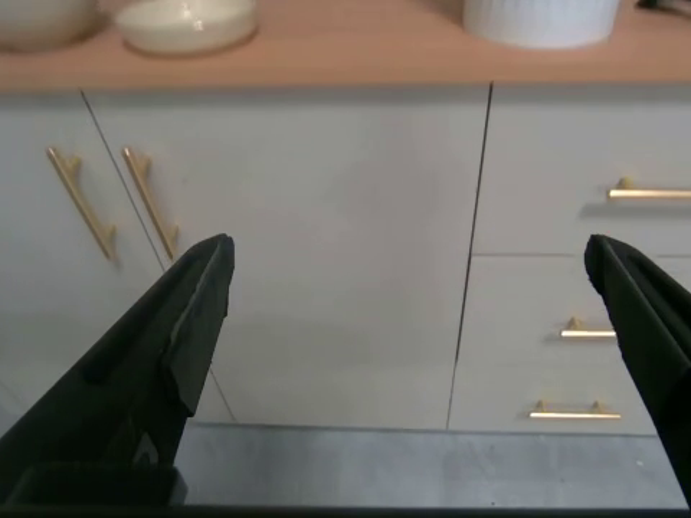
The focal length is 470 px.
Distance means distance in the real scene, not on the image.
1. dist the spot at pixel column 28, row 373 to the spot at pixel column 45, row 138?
~48.2 centimetres
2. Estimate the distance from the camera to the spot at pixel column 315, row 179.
~47.3 centimetres
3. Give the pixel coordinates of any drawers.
column 531, row 310
